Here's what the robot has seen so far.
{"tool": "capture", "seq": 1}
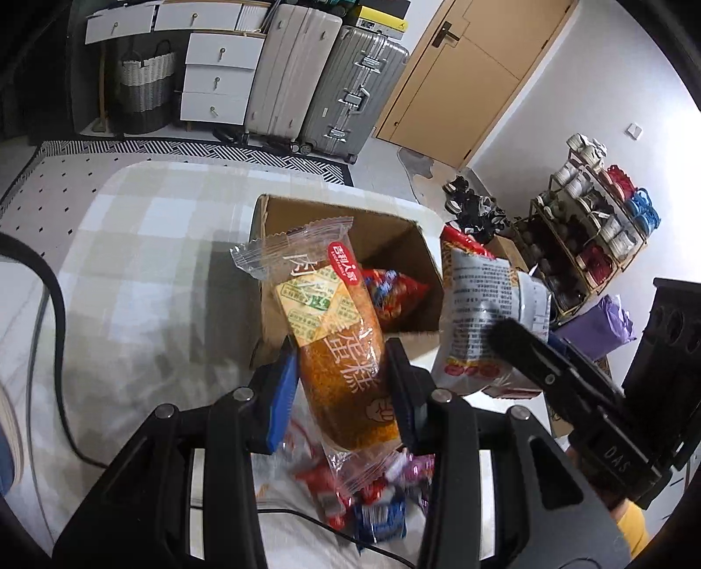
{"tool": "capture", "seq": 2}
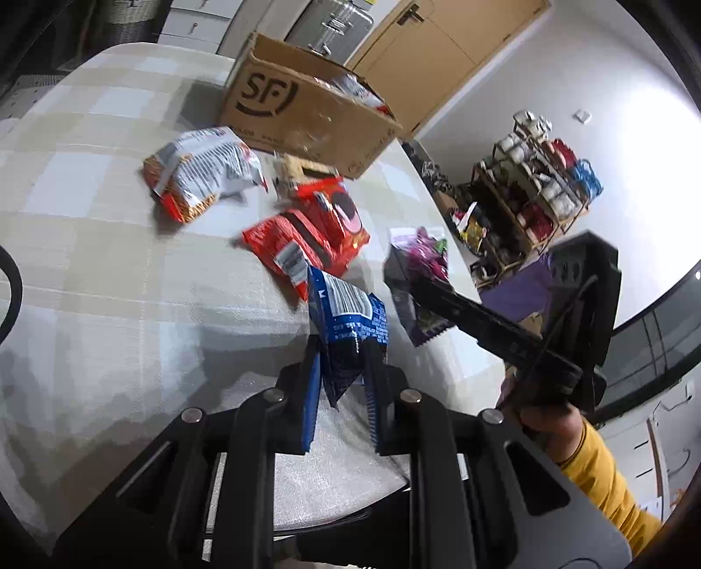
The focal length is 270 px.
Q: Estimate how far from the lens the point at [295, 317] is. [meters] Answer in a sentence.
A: From where the picture was taken, the point at [295, 317] is about 0.213 m away.
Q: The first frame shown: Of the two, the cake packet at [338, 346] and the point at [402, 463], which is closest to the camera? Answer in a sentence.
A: Looking at the cake packet at [338, 346] and the point at [402, 463], what sits nearer the lens is the cake packet at [338, 346].
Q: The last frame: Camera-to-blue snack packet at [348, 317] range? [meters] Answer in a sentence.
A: The blue snack packet at [348, 317] appears at a camera distance of 0.121 m.
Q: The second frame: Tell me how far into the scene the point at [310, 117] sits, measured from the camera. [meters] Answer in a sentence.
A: Along the camera's viewing axis, the point at [310, 117] is 0.281 m out.
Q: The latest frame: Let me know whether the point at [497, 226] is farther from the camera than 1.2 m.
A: Yes.
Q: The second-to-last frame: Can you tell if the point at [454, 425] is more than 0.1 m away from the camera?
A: No.
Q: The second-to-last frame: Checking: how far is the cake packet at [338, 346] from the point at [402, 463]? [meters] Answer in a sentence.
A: The straight-line distance between the cake packet at [338, 346] and the point at [402, 463] is 0.244 m.
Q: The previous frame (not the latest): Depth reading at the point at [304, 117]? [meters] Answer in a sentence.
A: The z-distance from the camera to the point at [304, 117] is 1.330 m.
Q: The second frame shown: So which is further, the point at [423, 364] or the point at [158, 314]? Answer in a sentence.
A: Of the point at [423, 364] and the point at [158, 314], the one farther from the camera is the point at [423, 364].
